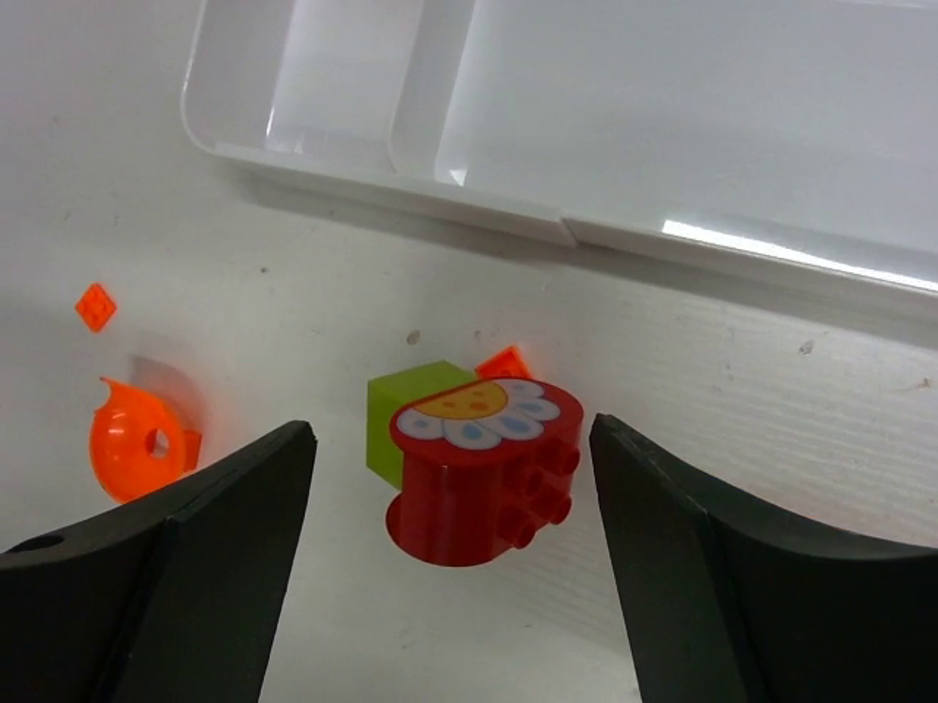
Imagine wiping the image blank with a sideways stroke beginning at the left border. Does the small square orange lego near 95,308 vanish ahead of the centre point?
yes

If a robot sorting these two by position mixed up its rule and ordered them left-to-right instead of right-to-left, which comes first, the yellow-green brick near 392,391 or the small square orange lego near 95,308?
the small square orange lego

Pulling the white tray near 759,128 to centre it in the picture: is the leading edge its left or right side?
left

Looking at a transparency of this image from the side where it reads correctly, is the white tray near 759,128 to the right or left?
right

